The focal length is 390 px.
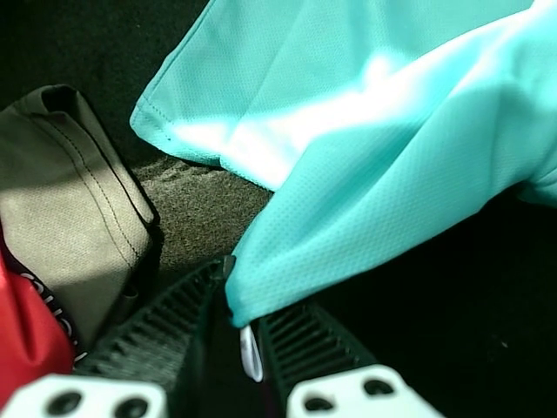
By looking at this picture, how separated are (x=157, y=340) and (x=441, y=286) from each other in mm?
161

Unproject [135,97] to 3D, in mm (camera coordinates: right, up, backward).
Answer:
(-72, 57, -215)

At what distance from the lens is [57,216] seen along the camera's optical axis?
209 mm

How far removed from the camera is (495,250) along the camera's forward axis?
199 millimetres

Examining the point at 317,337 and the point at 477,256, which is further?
the point at 477,256

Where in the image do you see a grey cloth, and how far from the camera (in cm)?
[70,201], 21.0 cm

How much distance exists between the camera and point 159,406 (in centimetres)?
7.1

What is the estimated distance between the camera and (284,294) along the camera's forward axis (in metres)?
0.111

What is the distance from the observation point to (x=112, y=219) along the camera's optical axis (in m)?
0.210

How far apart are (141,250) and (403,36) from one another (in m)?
0.167

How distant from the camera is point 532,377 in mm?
199

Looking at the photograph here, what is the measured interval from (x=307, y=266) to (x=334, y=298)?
4.09 inches

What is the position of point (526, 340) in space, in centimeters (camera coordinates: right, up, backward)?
(12.9, -6.9, -19.9)

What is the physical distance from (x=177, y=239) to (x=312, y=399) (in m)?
0.156

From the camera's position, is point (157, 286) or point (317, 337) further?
point (157, 286)

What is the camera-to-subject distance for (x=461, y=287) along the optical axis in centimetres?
20.2

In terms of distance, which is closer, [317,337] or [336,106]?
[317,337]

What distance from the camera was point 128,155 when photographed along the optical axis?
218 millimetres
